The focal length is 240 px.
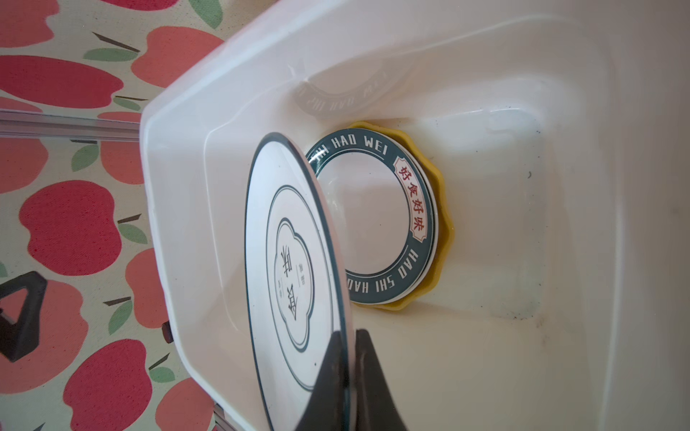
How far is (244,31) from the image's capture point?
12.8cm

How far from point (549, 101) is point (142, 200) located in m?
0.774

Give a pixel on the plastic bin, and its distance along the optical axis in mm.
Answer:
(179, 187), 238 mm

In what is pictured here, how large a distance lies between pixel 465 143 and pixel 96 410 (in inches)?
33.11

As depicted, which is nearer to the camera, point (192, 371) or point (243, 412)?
point (243, 412)

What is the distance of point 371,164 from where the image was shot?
247 millimetres

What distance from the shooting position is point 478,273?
23.5cm

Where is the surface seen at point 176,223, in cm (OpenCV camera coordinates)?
(-16.8, 1.3, 23.9)

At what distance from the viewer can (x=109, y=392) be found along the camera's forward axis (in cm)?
53.1

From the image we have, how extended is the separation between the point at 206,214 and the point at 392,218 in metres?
0.198

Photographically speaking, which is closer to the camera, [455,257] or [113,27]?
[455,257]

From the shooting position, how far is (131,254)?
572 millimetres

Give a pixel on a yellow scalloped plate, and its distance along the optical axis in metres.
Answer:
[444, 223], 0.219 metres

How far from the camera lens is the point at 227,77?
0.159 m

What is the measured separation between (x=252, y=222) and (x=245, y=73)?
0.337ft

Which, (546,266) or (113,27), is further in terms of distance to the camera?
(113,27)

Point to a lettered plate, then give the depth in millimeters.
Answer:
(365,208), 266 millimeters

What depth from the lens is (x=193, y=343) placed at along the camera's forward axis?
9.33 inches

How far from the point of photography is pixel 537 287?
0.689 feet

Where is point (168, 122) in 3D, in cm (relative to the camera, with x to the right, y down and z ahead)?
(-15.3, -7.0, 20.9)

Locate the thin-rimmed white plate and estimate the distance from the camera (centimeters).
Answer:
[291, 261], 15.4 centimeters
